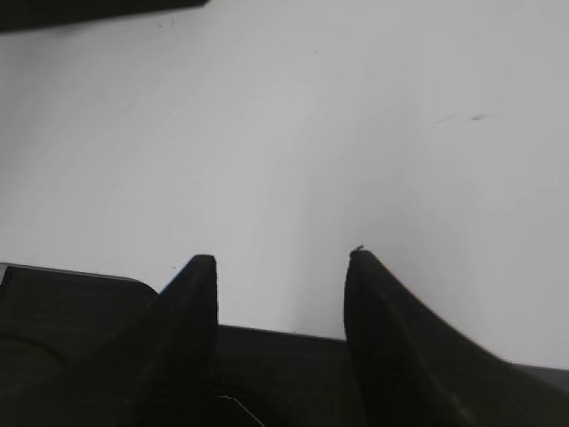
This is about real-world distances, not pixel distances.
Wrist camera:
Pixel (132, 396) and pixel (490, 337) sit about 27.9 cm from each other.
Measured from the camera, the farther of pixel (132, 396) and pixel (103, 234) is pixel (103, 234).
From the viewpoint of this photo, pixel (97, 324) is 30.4 cm away.
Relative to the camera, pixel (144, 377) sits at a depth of 6.6 cm.
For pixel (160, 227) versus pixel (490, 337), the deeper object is pixel (160, 227).
